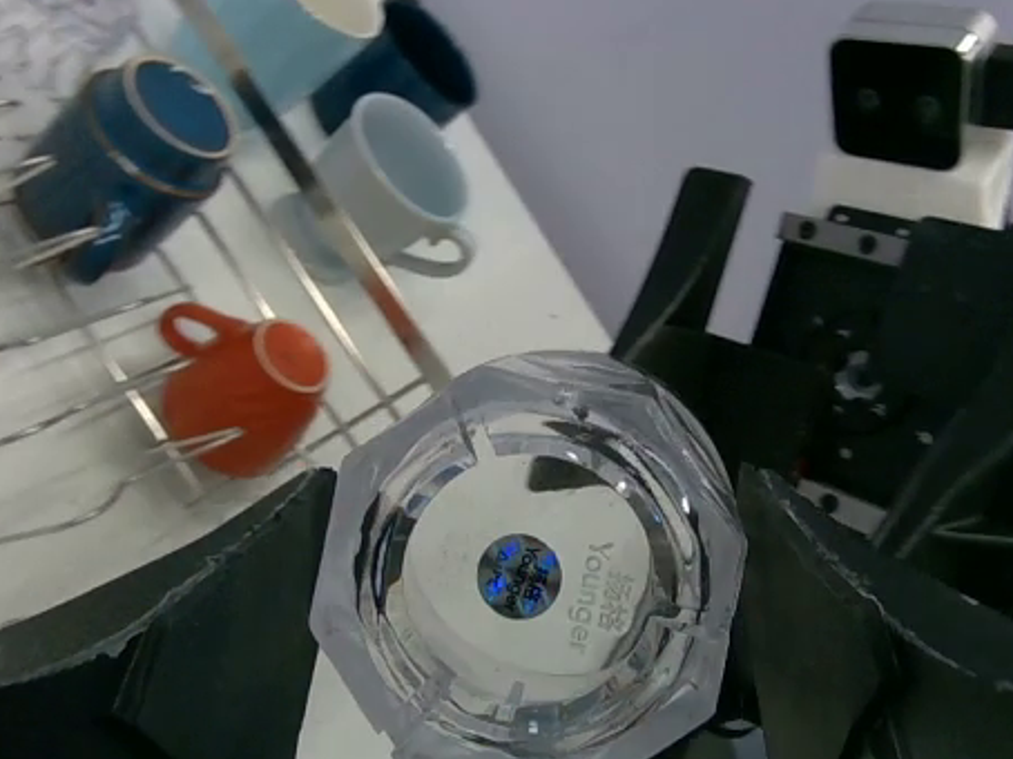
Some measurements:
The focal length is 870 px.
Query: From the camera, how far is the orange mug at x=255, y=382?
A: 0.188 m
B: 0.097 m
C: 0.363 m
D: 0.700 m
Result: C
Query: To pick up the orange mug at x=255, y=382, how wide is it across?
A: 0.046 m
B: 0.066 m
C: 0.031 m
D: 0.096 m
Result: B
Query: How far apart are the orange mug at x=255, y=382 and the rack at x=21, y=474 in real space, point to point?
A: 0.096 m
B: 0.052 m
C: 0.177 m
Result: A
Query: How long does the navy mug at x=141, y=143 measure from end to end?
A: 0.184 m
B: 0.094 m
C: 0.048 m
Result: B
Query: Quick one: depth of the rack at x=21, y=474?
A: 0.546 m
B: 0.342 m
Result: B
Query: How far is the navy mug at x=141, y=143 from where the picture was taken?
A: 0.340 m
B: 0.555 m
Result: A
